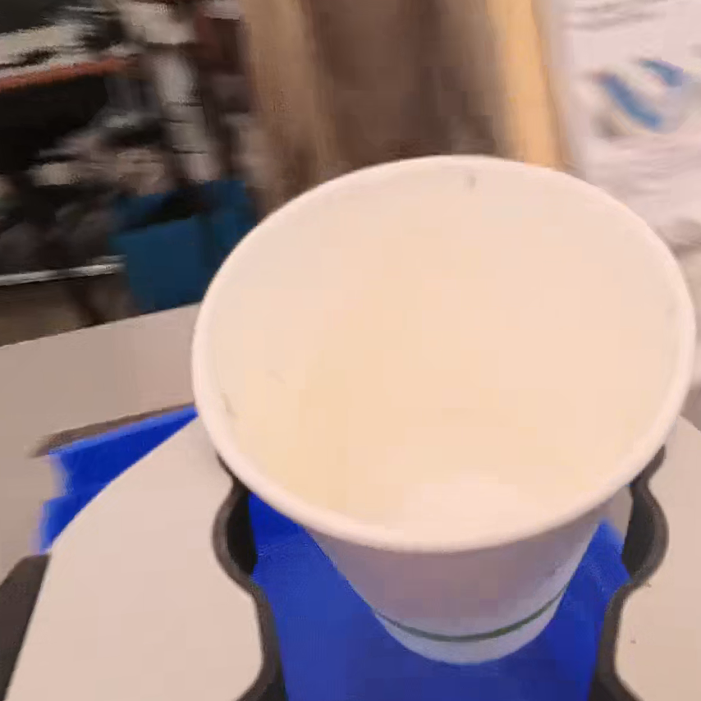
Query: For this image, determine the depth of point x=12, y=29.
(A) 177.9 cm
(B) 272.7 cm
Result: B
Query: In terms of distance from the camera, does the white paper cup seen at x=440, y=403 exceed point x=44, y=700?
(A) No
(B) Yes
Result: B
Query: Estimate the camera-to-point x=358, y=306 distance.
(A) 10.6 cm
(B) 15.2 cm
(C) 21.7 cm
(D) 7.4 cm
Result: B
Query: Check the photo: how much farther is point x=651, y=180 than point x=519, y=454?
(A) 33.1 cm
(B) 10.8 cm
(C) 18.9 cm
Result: C
